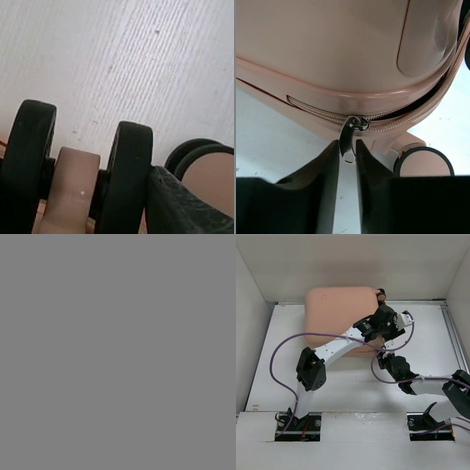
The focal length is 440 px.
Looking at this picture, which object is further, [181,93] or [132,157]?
[181,93]

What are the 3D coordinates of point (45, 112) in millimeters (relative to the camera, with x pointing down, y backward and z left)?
(-1, -142, 23)

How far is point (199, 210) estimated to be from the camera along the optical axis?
100 millimetres

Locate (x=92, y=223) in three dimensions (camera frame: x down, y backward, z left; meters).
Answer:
(0.034, -0.141, 0.008)

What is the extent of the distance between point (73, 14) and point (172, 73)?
0.313 feet

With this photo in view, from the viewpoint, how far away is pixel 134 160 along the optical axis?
0.459ft

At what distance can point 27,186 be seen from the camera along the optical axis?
13.2 centimetres

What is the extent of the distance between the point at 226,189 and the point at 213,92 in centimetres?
8.2

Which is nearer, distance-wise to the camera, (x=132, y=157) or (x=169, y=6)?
(x=132, y=157)

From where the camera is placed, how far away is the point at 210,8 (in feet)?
1.098

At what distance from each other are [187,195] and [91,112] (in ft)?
0.793

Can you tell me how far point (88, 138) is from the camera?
349 millimetres

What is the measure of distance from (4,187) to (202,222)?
0.214ft

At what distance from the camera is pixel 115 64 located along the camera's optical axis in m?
0.349

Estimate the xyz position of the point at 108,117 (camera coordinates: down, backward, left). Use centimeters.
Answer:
(0.1, -34.7, 0.7)

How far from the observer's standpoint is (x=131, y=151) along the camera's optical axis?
0.142 meters

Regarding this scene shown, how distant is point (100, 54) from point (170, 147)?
0.302ft

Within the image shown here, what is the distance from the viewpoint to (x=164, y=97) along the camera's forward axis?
0.338 m

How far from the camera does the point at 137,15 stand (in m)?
0.347

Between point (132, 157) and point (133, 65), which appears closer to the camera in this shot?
point (132, 157)

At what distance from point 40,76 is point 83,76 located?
0.037 metres
